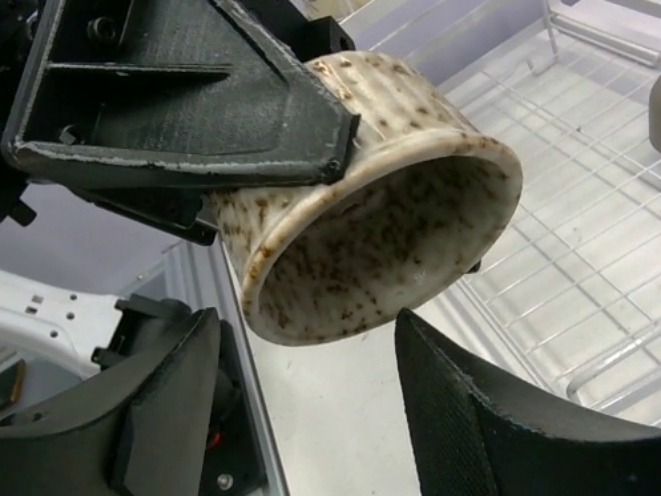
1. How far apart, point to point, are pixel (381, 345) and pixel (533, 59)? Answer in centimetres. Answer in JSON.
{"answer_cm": 39.1}
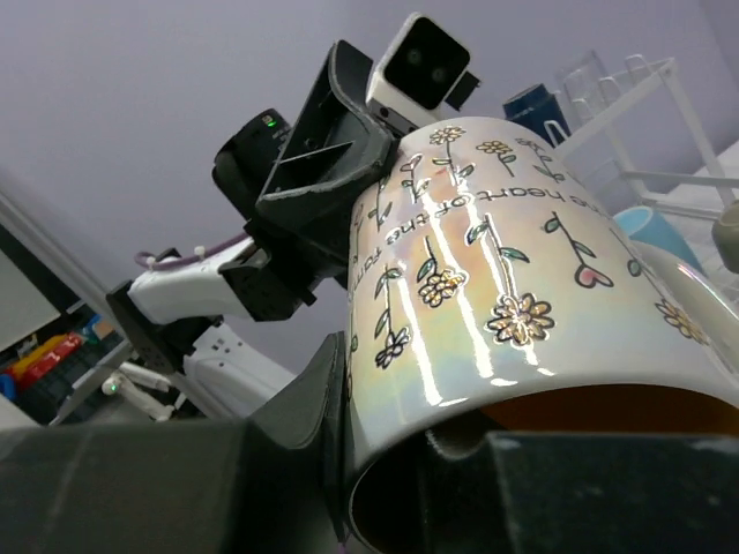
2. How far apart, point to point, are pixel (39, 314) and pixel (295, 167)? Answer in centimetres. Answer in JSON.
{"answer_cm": 397.7}
